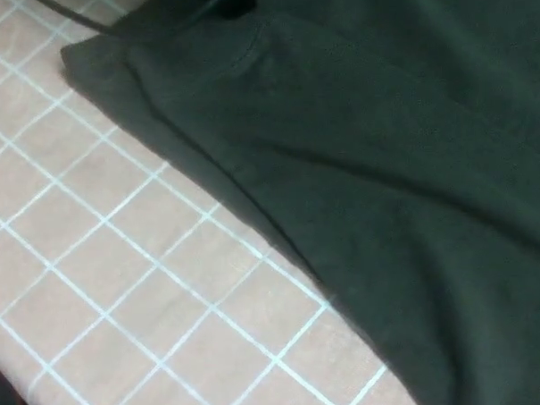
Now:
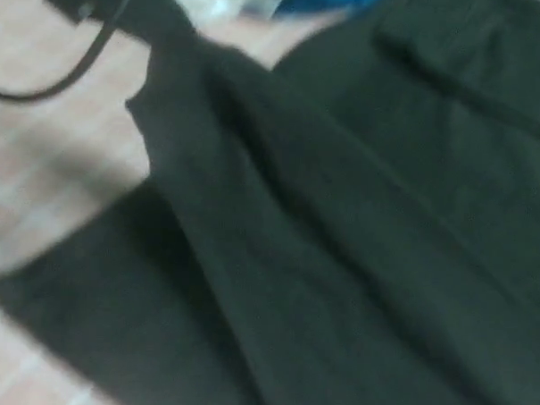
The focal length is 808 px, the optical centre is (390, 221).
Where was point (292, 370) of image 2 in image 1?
[366, 153]
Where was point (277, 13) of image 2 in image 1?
out of view
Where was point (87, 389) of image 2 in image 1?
[162, 166]
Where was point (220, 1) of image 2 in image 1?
out of view
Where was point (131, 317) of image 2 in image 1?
[202, 97]
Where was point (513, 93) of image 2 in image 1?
out of view
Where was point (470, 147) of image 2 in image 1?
out of view
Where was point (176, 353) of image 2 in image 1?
[248, 134]
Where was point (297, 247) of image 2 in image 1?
[372, 29]
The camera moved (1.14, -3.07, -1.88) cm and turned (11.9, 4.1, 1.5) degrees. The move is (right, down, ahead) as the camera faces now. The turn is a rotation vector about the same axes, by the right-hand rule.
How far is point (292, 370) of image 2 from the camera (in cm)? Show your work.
Same point in image 1: (366, 153)
Lens distortion: small
Without the rotation = (366, 153) rotated by (-11.9, -4.1, -1.5) degrees = (308, 323)
Disparity in y = 323 − 370 = -47 px
Pixels from centre = 323 − 221 = 102 px
Depth = (focal length × move down − pixels from centre × move ahead) ÷ disparity = (808 × (-3.07) − 102 × (-1.88)) ÷ (-47) = (-2480.56 − (-191.76)) ÷ (-47) = -2288.8 ÷ (-47) = 48.7 cm
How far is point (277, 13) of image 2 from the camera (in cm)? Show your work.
Same point in image 1: out of view, so can't triangulate
Estimated depth ≈ 73.4 cm
